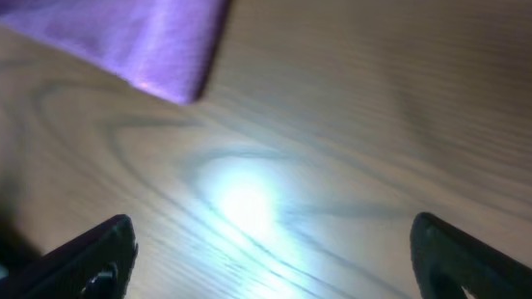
Determine the axial distance between the fingertips and the purple cloth located at x=123, y=6. In centimetres, please. Just the number.
Answer:
23.9
up or down in the picture so the gripper points at the purple cloth located at x=123, y=6
Answer:
up
Is the purple cloth located at x=123, y=6 further left than the gripper is?
Answer:
yes
